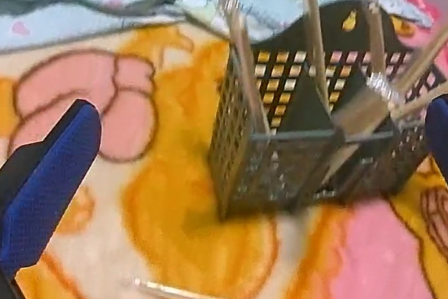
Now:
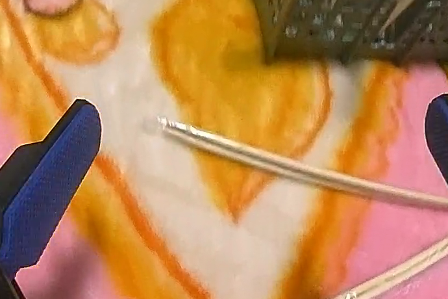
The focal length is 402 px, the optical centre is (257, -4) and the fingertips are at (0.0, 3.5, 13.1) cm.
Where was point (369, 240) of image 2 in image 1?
out of view
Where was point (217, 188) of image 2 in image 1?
out of view
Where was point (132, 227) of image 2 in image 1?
out of view
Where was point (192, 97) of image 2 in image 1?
[159, 258]
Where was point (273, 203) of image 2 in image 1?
out of view
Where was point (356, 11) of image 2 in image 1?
[297, 172]
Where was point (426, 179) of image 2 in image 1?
out of view
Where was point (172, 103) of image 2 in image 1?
[142, 264]
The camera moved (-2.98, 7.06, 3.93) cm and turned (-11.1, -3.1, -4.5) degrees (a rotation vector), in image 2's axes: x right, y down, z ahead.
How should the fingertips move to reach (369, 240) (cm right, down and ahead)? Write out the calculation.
Match in image 1: out of view, so can't triangulate
Depth by eye ≈ 18.7 cm
Right of the camera ≈ 6.2 cm
Down from the camera ≈ 13.6 cm
Offset = (right, down, depth) − fingertips = (6.2, 13.6, 18.7) − (0.0, 3.5, 13.1) = (6.2, 10.1, 5.6) cm
Would closing now pinch that exact spot? no
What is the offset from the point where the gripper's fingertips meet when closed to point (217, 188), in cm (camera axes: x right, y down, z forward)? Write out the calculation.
Match in image 1: out of view, so can't triangulate
Depth by eye ≈ 19.1 cm
Right of the camera ≈ -2.1 cm
Down from the camera ≈ 9.9 cm
Offset = (right, down, depth) − fingertips = (-2.1, 9.9, 19.1) − (0.0, 3.5, 13.1) = (-2.1, 6.4, 6.0) cm
Would closing now pinch that exact spot? no
